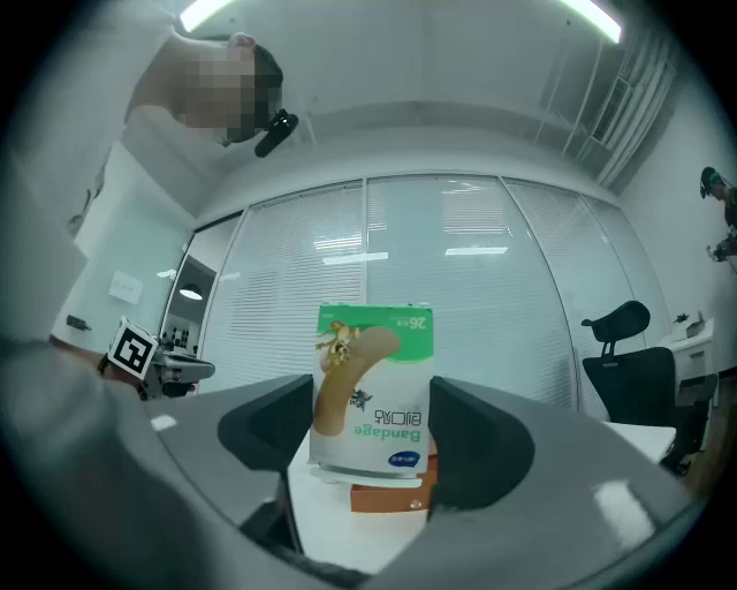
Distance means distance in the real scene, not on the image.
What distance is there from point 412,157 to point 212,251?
1.982 meters

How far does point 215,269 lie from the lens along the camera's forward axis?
1.176 m

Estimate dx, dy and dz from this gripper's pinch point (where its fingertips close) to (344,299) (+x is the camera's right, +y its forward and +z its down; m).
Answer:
(-0.116, 0.749, -0.017)

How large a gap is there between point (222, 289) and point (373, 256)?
109.8 cm

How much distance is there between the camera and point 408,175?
1117mm

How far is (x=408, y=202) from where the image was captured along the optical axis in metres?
1.023

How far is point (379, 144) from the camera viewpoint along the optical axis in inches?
53.98

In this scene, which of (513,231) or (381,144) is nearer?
(513,231)

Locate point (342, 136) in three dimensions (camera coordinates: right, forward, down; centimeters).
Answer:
(-30.2, 154.3, -172.6)

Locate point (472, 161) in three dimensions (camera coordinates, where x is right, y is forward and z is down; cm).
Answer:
(85.4, 112.0, -107.8)

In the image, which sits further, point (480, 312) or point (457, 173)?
point (457, 173)

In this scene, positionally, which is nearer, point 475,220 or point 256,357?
point 256,357

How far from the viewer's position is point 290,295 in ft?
3.008

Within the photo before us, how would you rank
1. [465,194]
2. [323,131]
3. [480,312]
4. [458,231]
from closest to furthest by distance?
[480,312]
[458,231]
[465,194]
[323,131]

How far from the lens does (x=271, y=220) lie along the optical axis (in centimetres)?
120.8

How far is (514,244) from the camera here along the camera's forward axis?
2.631 feet

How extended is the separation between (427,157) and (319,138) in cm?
132.7

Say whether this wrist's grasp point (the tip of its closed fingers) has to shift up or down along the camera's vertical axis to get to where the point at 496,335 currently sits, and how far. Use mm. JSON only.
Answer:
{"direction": "down", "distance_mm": 144}

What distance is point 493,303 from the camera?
28.22 inches

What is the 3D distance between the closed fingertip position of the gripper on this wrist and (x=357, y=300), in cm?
73.6

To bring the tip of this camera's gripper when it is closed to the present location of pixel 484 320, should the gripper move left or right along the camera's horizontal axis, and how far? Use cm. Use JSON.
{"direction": "right", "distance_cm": 52.4}

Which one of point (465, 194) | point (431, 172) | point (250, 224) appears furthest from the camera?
point (250, 224)

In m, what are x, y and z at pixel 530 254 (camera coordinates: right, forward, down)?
(0.908, 0.766, -0.213)

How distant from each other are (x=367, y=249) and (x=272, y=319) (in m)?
0.655

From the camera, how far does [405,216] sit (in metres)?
0.984

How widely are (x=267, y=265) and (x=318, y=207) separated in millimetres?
539

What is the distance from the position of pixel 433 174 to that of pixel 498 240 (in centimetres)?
67.3
